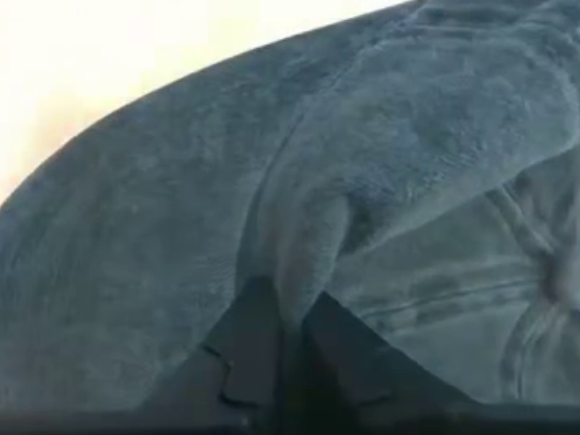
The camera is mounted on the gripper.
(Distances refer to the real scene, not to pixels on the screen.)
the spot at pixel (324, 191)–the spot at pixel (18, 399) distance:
8.9 centimeters
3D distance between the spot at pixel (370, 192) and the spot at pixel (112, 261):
6.6 centimeters
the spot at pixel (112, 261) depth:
13.1 centimeters
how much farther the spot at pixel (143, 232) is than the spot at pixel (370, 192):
2.3 centimeters
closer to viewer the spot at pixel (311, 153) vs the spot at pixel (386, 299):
the spot at pixel (311, 153)
